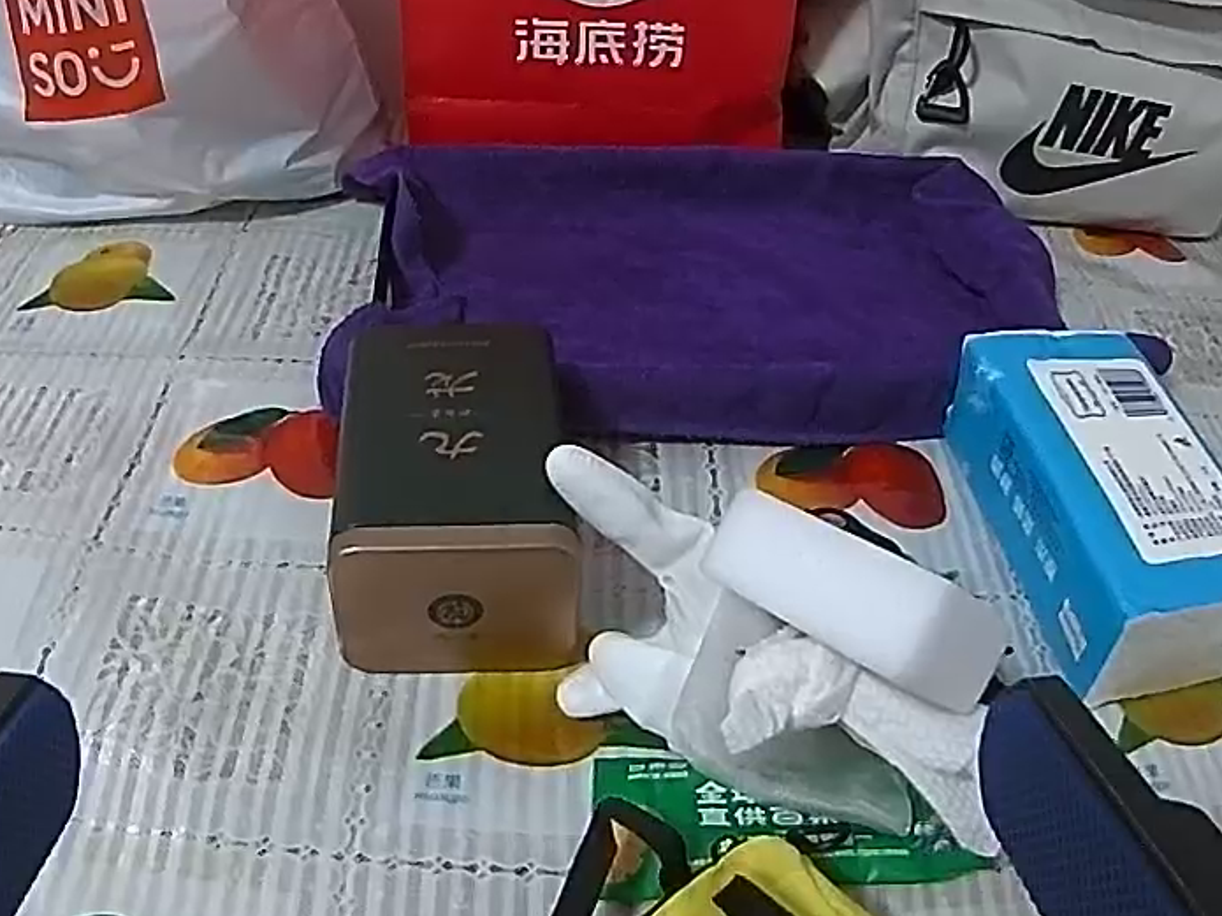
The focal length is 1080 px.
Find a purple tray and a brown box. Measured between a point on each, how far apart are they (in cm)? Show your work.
Purple tray: pixel (711, 264), depth ≈ 57.5 cm
Brown box: pixel (450, 501), depth ≈ 34.5 cm
Gap in the image plane ≈ 15.8 cm
Depth gap = 57.5 - 34.5 = 23.0 cm
Total distance = √(gap in the image plane² + depth gap²) = √(15.8² + 23.0²) = 27.9 cm
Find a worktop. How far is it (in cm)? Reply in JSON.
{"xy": [201, 739], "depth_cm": 33.5}
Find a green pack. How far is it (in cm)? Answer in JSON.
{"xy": [746, 816], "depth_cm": 30.4}
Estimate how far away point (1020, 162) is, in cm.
60.9
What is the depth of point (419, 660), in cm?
36.1
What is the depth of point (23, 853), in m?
0.09
